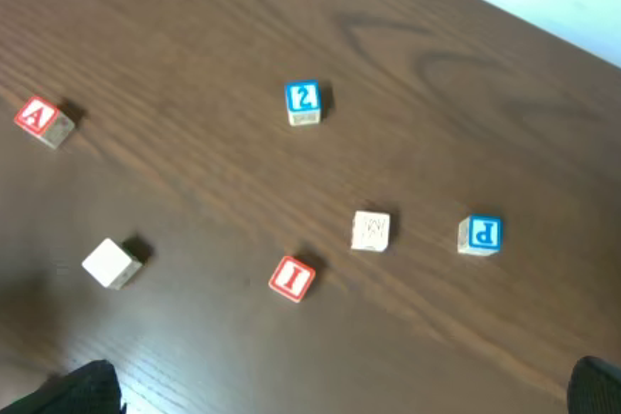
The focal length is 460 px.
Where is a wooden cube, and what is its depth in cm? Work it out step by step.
Pixel: (43, 120)
Endpoints: (34, 135), (56, 107)
Apparent size = √((56 − 34)² + (135 − 107)²) = 36 px
True size ≈ 3.1 cm
Distance from the camera = focal length × true size ÷ apparent size = 460 × 3.1 ÷ 36 = 39.6 cm
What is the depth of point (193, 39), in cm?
47.2
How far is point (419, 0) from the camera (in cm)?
49.8
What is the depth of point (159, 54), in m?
0.47
